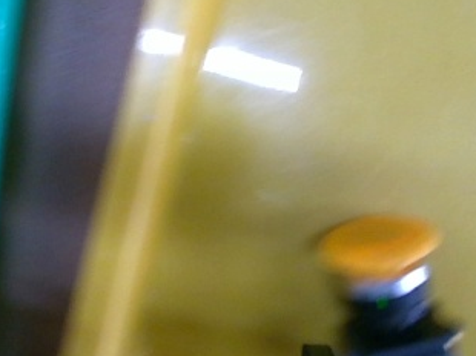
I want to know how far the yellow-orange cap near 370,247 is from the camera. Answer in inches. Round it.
approximately 8 inches
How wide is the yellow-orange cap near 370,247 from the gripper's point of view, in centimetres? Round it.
approximately 4 centimetres
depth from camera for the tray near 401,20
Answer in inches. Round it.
approximately 9 inches
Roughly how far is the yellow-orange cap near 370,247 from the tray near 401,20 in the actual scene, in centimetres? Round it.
approximately 9 centimetres
